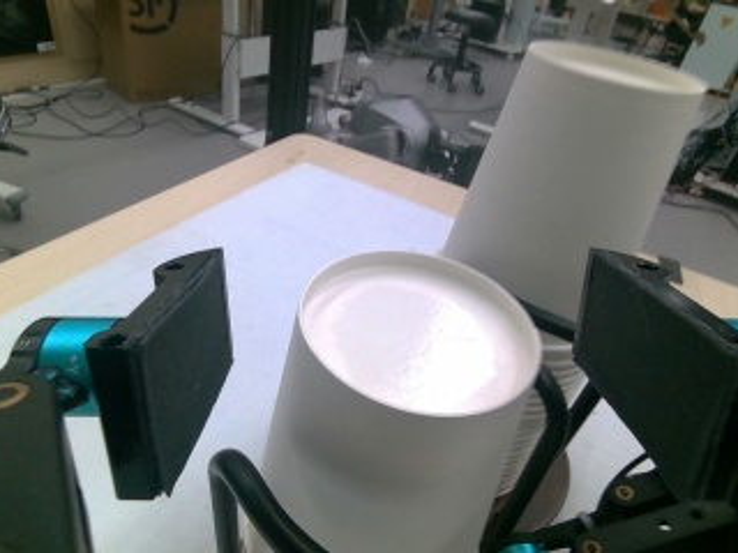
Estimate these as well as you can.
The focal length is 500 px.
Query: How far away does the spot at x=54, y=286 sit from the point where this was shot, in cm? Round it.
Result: It's about 33 cm away.
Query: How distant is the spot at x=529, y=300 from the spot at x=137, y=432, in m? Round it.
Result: I get 0.13 m.
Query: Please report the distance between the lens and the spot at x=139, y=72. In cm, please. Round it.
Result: The spot at x=139, y=72 sits about 223 cm away.
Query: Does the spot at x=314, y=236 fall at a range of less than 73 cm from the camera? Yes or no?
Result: yes
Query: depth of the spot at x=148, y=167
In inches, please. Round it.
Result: Its depth is about 71 in.
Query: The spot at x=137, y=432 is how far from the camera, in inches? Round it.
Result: The spot at x=137, y=432 sits about 3 in away.
